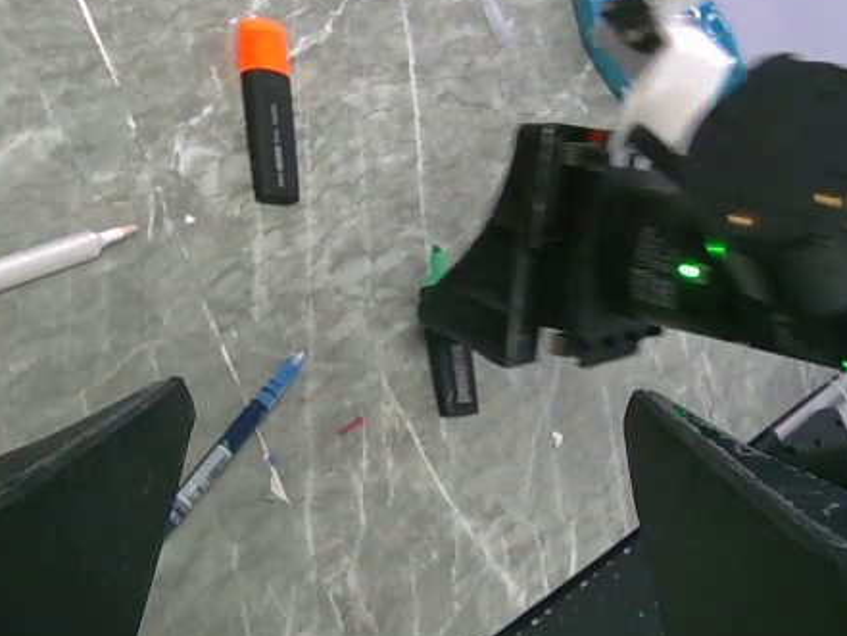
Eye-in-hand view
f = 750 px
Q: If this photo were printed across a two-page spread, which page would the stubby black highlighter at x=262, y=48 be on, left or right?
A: left
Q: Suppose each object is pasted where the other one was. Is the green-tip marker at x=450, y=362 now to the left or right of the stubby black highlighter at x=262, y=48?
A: left
